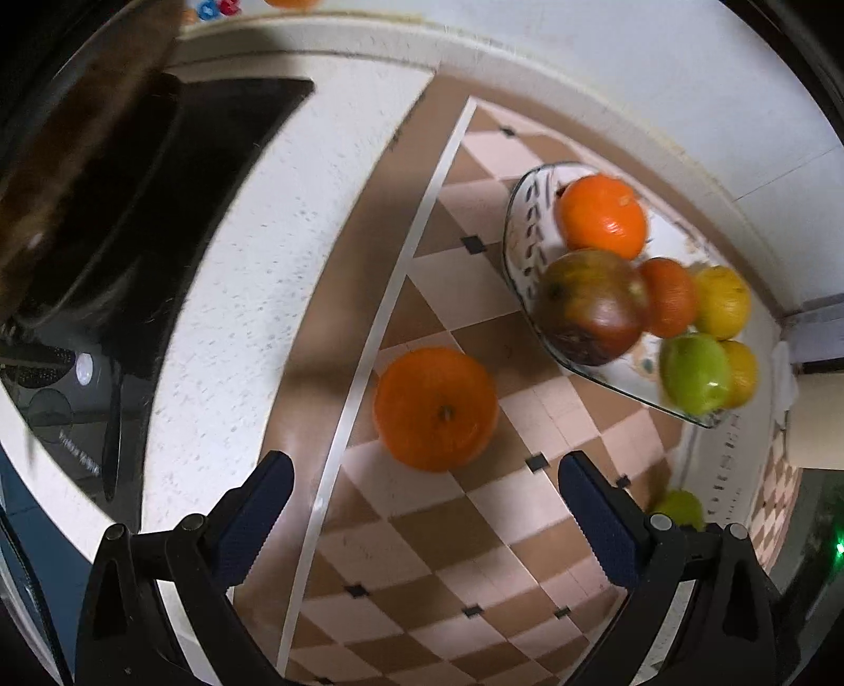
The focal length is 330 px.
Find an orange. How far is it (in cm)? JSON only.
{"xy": [435, 413], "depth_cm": 14.0}
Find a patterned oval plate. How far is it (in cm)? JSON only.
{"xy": [534, 244], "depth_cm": 19.2}
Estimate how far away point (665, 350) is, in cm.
20.5
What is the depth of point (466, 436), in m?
0.144
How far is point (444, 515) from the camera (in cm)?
18.3
